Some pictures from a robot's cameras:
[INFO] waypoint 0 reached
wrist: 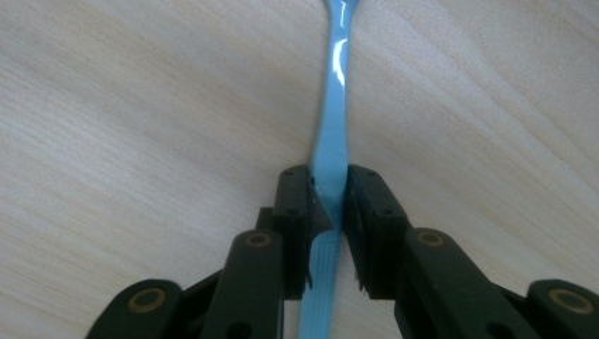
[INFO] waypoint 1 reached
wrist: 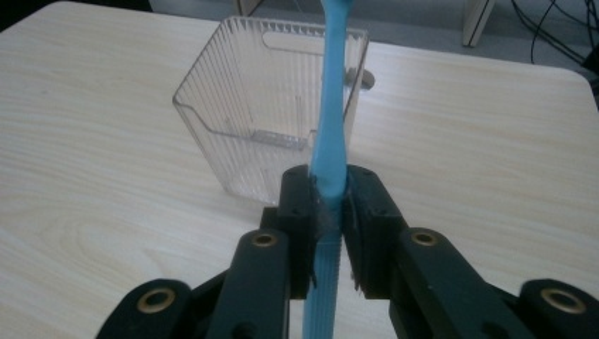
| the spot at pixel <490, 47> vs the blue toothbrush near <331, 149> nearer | The blue toothbrush near <331, 149> |
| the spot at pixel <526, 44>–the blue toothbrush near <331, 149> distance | 1.876 m |
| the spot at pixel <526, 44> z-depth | 1.488 m |
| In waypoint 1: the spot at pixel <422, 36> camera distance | 1.572 m |
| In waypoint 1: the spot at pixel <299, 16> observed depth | 1.708 m |
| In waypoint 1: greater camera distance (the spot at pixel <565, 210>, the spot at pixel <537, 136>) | The spot at pixel <537, 136> |
